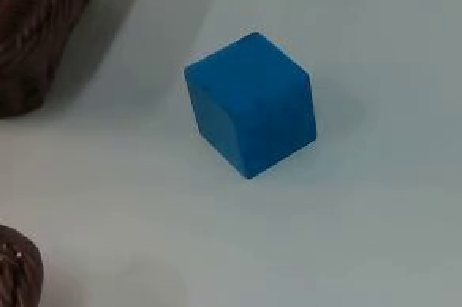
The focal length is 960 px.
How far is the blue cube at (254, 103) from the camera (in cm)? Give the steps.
Real size ≈ 6.8 cm
Opposite edges: (224, 46), (283, 158)
Size in the image = √((283 - 224)² + (158 - 46)²) = 127 px
Depth = focal length × real size / size in the image = 960 × 6.8 / 127 = 51.4 cm
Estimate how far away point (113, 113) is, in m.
0.567
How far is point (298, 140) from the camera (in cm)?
53.4
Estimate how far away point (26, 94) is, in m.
0.548
